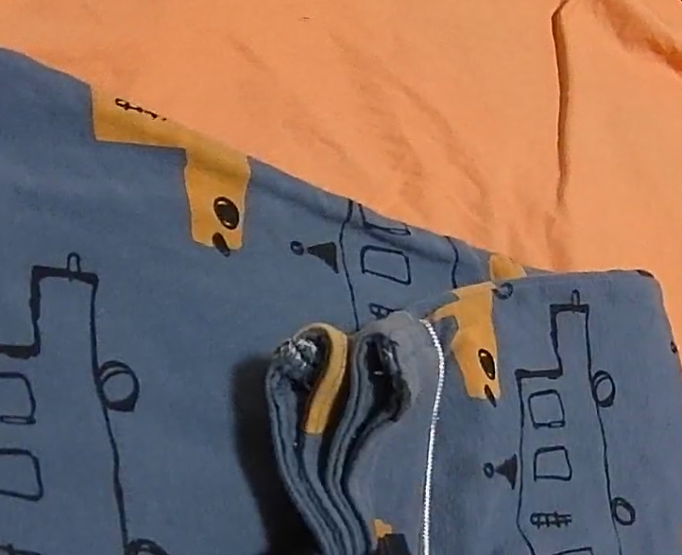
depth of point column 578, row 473 20.2 cm.
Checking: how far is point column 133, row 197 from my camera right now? 17.1 cm.
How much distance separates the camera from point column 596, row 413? 21.5 cm.
